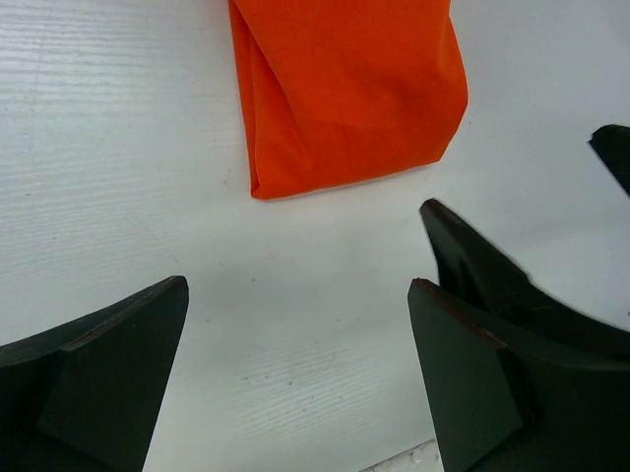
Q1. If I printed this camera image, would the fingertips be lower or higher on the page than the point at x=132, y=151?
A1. Lower

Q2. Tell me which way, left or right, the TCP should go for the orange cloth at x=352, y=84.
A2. Right

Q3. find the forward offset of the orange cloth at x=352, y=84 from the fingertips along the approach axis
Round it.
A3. About 13cm

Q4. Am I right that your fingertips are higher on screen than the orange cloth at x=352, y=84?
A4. No

